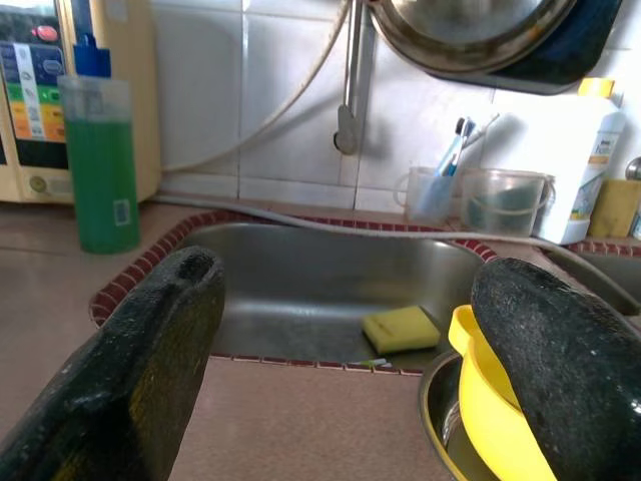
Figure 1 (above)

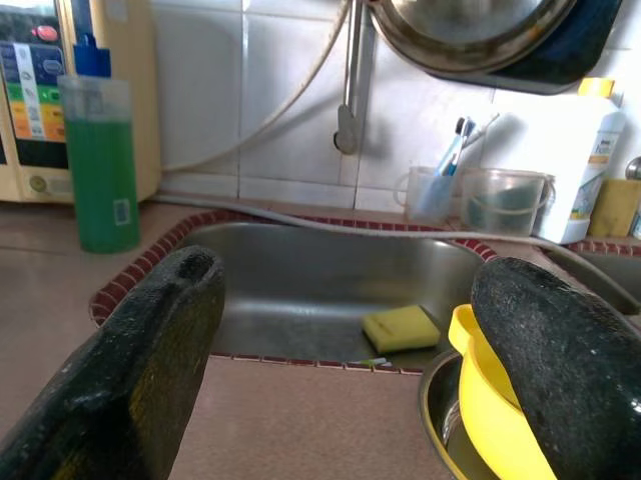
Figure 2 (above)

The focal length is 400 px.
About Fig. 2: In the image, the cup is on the right.
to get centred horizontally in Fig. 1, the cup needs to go left.
